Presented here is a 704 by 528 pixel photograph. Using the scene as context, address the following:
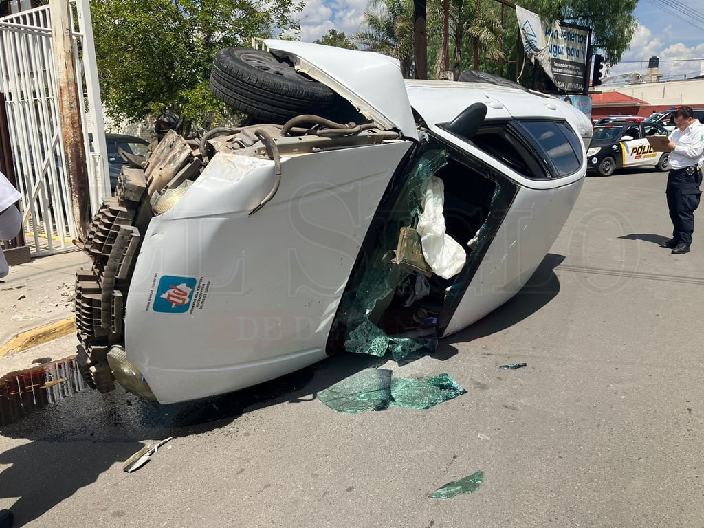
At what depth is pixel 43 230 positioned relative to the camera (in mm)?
7988

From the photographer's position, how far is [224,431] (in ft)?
10.7

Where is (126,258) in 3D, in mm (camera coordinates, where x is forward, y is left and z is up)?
(2883, 1176, 27)

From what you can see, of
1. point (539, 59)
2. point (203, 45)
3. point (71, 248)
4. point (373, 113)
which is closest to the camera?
point (373, 113)

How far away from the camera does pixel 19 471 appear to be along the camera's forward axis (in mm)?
2934

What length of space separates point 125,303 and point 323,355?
135 cm

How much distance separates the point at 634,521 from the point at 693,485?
47 cm

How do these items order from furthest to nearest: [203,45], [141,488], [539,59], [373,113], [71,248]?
1. [539,59]
2. [203,45]
3. [71,248]
4. [373,113]
5. [141,488]

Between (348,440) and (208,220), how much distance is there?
4.76 ft

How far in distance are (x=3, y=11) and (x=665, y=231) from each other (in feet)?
50.6

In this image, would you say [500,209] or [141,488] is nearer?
[141,488]

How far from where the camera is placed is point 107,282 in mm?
2900

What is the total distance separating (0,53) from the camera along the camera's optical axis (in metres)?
6.54

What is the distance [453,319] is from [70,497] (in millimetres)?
2766

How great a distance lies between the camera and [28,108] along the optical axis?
6625 millimetres

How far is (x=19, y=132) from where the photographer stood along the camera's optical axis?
6.68m

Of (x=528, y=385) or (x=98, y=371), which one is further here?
(x=528, y=385)

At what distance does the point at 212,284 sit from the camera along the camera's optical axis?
9.59ft

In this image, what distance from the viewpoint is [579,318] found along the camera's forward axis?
5.06 m

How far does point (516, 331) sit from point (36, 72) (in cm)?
622

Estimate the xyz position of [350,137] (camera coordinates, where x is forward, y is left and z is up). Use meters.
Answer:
(3.21, 0.01, 0.73)

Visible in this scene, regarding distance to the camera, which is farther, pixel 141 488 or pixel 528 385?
pixel 528 385

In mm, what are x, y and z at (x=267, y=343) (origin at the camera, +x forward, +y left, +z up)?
(3338, 509, -480)
